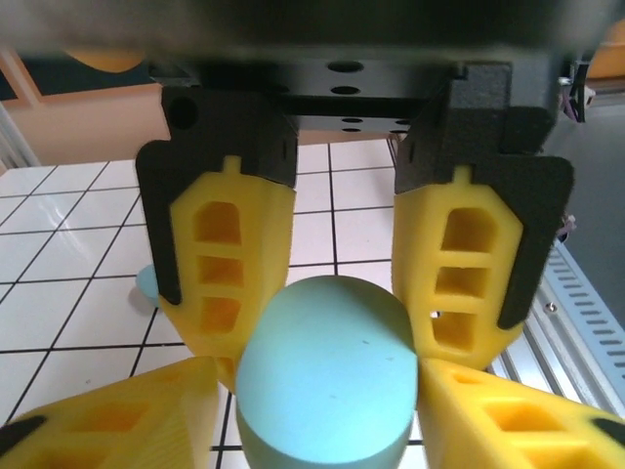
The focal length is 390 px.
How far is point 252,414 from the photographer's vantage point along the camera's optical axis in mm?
78

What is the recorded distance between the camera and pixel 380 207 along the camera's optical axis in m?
0.521

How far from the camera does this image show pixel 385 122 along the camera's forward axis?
113 mm

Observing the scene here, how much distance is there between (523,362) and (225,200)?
0.350 metres

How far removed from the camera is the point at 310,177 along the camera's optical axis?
23.39 inches

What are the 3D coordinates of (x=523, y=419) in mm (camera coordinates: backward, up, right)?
(-69, -33, 39)

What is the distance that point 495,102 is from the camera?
0.067 m

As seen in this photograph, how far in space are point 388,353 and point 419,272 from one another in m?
0.020

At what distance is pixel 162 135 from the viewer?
72.9 cm

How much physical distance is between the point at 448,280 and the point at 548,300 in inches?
14.31

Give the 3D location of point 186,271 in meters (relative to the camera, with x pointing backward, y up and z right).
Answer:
(-0.088, -0.008, -0.028)

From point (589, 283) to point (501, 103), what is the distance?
41.9cm

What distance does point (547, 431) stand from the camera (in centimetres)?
6.5

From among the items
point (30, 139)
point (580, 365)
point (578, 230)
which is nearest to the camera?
point (580, 365)

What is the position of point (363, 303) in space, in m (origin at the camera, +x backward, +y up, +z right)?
(-0.098, -0.017, 0.013)

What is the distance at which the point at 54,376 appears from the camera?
37.2cm

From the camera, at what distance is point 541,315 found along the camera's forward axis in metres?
0.371

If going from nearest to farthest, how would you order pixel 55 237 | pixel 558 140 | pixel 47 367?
pixel 47 367, pixel 55 237, pixel 558 140

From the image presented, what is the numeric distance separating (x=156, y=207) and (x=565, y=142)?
0.704 meters

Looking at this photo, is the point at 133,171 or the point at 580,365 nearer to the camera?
the point at 580,365

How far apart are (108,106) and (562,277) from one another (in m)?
0.747

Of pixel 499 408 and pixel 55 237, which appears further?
pixel 55 237

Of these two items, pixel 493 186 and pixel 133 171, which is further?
pixel 133 171
